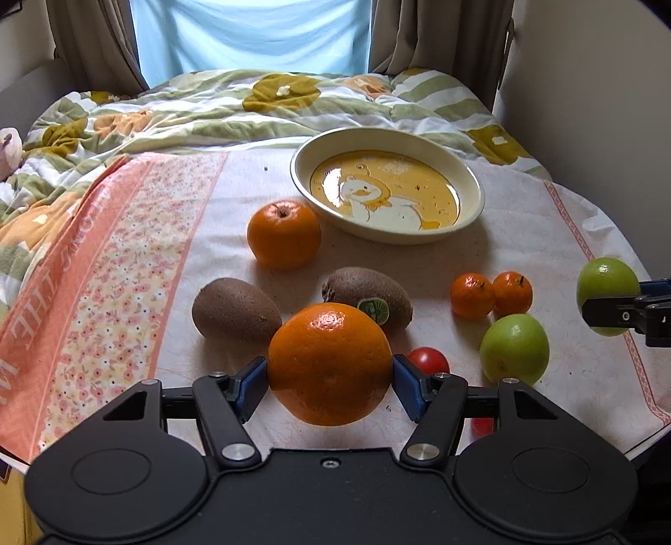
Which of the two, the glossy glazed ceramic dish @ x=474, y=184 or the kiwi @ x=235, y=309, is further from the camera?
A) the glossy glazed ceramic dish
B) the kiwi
A
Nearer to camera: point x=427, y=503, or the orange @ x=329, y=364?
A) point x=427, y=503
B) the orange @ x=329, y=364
A
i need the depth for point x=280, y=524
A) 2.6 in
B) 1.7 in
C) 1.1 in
B
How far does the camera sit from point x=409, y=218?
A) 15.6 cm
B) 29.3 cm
B
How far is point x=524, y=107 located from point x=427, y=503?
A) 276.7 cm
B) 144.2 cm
B
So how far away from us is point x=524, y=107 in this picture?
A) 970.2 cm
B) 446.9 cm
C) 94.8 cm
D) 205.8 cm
C
